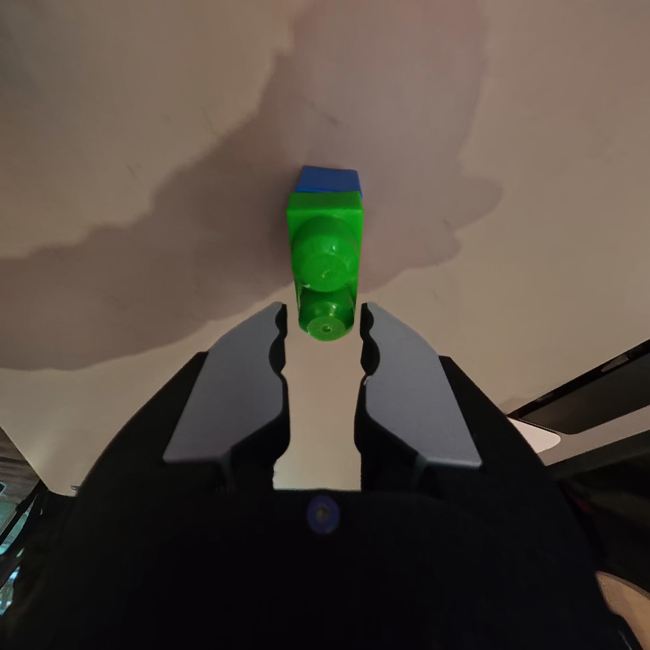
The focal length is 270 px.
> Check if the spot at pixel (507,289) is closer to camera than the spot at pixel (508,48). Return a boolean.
false
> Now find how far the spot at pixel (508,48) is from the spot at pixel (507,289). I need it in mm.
137 millimeters
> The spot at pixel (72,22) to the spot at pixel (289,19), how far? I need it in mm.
92 millimeters
